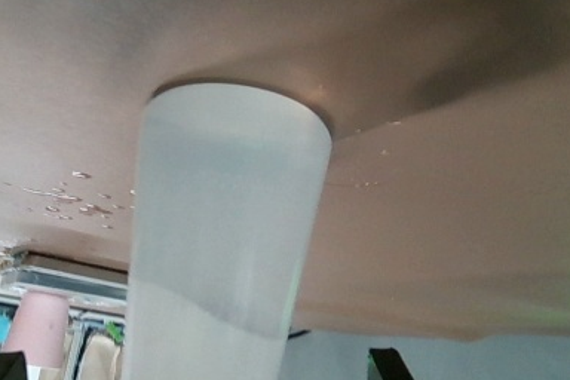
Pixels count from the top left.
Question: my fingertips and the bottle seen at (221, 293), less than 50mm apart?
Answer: Yes.

